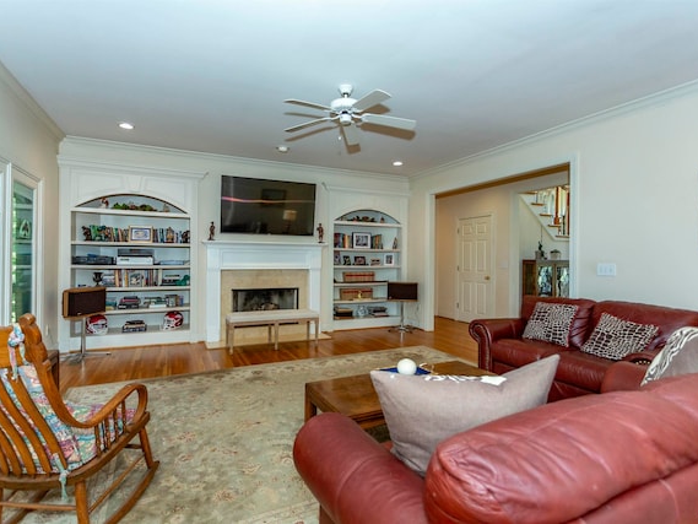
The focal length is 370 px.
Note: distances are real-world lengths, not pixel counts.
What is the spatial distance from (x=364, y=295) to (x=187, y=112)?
408cm

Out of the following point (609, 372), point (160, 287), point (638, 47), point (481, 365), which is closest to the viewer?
point (609, 372)

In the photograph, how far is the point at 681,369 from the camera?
1.38 metres

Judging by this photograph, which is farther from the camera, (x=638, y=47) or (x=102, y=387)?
(x=102, y=387)

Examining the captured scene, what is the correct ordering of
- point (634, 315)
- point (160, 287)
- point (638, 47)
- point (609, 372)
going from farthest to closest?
point (160, 287), point (634, 315), point (638, 47), point (609, 372)

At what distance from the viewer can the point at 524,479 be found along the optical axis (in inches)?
25.2

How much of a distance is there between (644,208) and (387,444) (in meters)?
3.37

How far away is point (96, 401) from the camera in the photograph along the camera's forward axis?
3.05 meters

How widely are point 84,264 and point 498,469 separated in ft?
17.4

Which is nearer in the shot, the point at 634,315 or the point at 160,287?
the point at 634,315

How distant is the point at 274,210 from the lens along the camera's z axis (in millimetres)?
5460

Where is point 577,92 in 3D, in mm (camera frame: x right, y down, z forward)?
(1936, -1441, 3224)

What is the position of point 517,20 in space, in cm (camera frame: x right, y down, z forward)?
(99, -143, 223)

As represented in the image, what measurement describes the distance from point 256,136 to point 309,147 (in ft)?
2.40

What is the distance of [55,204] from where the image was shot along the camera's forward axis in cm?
432

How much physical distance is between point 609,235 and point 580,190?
539 millimetres

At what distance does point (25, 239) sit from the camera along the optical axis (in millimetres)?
3573

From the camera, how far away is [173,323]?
5.07 m

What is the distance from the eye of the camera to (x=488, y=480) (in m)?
0.64

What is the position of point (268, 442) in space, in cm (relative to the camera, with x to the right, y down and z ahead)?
(-53, 118, 243)

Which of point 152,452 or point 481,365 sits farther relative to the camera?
point 481,365

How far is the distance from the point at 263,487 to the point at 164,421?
114cm

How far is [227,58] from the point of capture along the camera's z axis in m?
2.63
